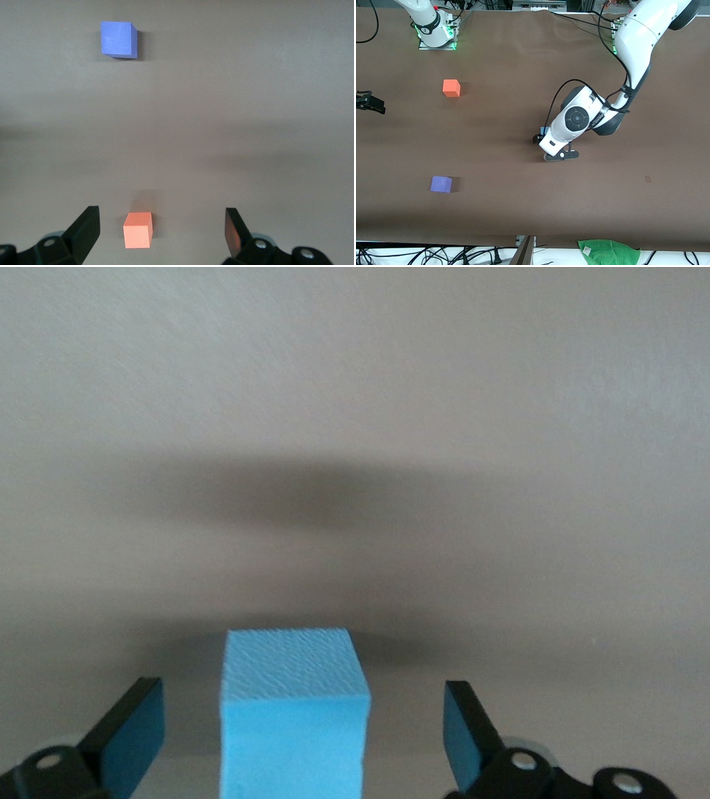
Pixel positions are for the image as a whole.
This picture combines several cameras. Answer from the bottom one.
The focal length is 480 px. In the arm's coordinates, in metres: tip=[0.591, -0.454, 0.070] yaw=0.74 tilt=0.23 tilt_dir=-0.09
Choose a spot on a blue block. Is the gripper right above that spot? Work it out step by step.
Blue block: at (296, 713)
Where the gripper would land: (290, 596)
Error right in the picture: about -0.003 m
Error up in the picture: about -0.023 m
Picture right, in the arm's axes = (cos(yaw), sin(yaw)) = (cos(0.74), sin(0.74)) = (0.738, 0.674)
Picture up, in the arm's axes = (-sin(yaw), cos(yaw)) = (-0.674, 0.738)
Move = error right * picture right + error up * picture up = -0.003 * (0.738, 0.674) + (-0.023) * (-0.674, 0.738) = (0.013, -0.019) m
Goal = tip + move = (0.591, -0.454) + (0.013, -0.019) = (0.604, -0.473) m
Length of the move = sqrt(0.013^2 + (-0.019)^2) = 0.023 m
Lined up (within 0.02 m)? 0.023 >= 0.02, so no
